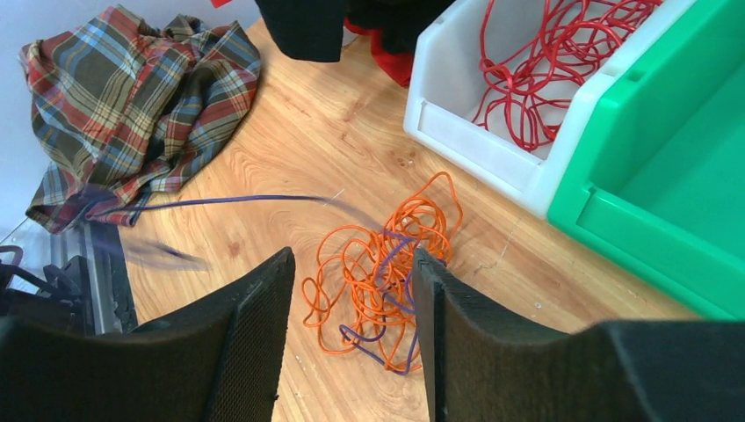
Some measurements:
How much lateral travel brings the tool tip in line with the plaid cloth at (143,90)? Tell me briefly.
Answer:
Something like 0.233 metres to the left.
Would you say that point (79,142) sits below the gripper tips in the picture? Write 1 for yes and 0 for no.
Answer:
0.
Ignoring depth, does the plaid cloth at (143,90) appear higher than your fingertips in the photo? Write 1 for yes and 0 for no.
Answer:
1.
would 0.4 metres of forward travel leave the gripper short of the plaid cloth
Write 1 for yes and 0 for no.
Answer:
0
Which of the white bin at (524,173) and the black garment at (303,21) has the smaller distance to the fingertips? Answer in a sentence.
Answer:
The white bin is the nearer one.
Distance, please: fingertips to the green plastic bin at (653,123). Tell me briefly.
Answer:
Close to 0.163 metres.
